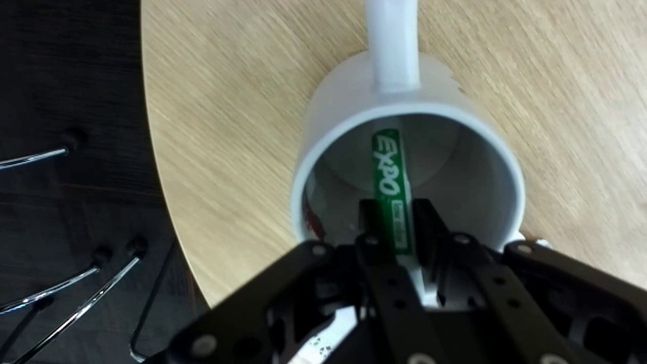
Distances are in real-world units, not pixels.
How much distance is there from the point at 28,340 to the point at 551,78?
2045 mm

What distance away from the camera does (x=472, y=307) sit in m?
0.097

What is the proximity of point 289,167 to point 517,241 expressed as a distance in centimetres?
15.5

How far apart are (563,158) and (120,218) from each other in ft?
4.224

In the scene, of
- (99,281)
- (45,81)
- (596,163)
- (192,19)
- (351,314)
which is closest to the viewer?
(192,19)

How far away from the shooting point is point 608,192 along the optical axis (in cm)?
23.8

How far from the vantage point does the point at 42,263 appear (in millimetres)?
1337

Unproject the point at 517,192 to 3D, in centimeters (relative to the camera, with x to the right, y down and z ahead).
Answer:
(7.5, 0.4, 14.4)

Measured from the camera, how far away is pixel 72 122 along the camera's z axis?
1.071m

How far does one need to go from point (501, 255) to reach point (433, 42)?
0.434 ft

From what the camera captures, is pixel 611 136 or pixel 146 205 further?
pixel 146 205

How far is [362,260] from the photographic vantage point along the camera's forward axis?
114 millimetres

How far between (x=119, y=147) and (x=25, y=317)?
80.7 cm

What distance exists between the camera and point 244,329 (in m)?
0.087

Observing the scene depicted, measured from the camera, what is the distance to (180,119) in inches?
9.34

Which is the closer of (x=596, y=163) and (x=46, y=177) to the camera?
(x=596, y=163)

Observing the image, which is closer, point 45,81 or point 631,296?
point 631,296

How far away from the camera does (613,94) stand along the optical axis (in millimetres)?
211

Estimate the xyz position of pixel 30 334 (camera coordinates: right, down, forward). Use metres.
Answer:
(-1.225, 0.628, 1.536)

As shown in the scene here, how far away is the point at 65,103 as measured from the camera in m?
1.047

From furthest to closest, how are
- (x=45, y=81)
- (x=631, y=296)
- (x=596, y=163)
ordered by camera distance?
(x=45, y=81), (x=596, y=163), (x=631, y=296)

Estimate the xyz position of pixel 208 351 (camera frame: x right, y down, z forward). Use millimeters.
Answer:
(-26, 36, 80)

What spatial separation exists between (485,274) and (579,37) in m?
0.170
